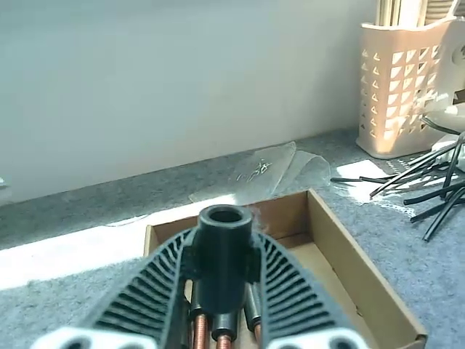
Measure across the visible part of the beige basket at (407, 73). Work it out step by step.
Actual size ≈ 15.6 cm
Edges: (407, 154), (413, 29)
Size in the image = √((413 - 407)² + (154 - 29)²) = 125 px
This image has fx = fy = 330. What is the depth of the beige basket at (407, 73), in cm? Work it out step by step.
Distance from the camera = focal length × actual size / size in the image = 330 × 15.6 / 125 = 41.2 cm
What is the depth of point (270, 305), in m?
0.087
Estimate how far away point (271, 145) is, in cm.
51.4
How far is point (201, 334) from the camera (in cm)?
23.0
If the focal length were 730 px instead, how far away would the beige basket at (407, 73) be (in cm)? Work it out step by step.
Distance from the camera = focal length × actual size / size in the image = 730 × 15.6 / 125 = 91.1 cm
